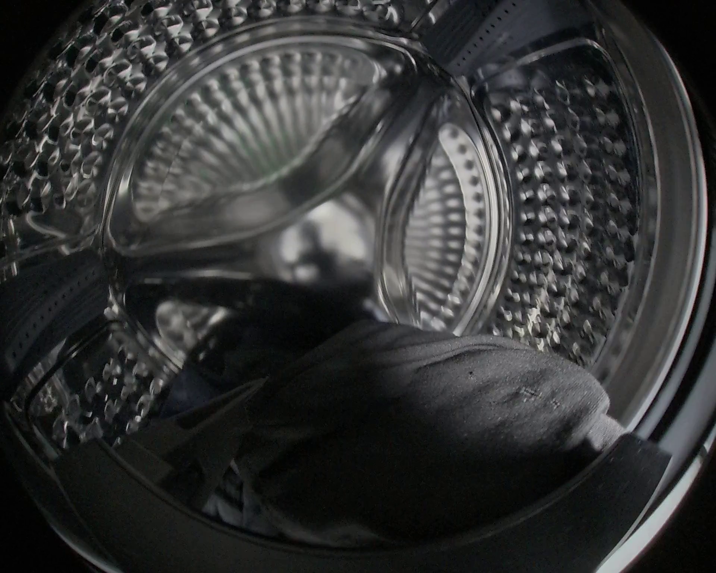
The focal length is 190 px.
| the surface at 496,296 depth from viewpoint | 24.6 cm |
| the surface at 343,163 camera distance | 14.2 cm |
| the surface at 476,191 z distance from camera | 23.4 cm |
